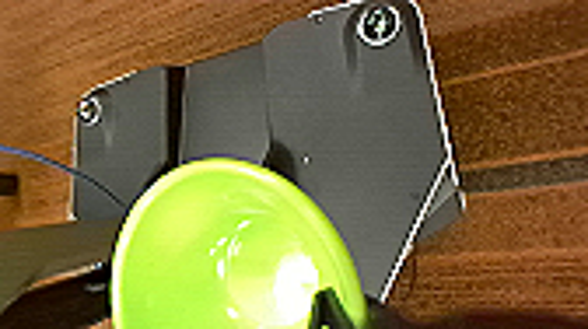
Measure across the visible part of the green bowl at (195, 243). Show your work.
Real size: about 9.6 cm
Opposite edges: (117, 243), (341, 243)
Size in pixels = 341 - 117 = 224 px
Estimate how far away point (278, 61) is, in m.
0.481
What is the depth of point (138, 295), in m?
0.138
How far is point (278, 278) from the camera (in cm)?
15.0
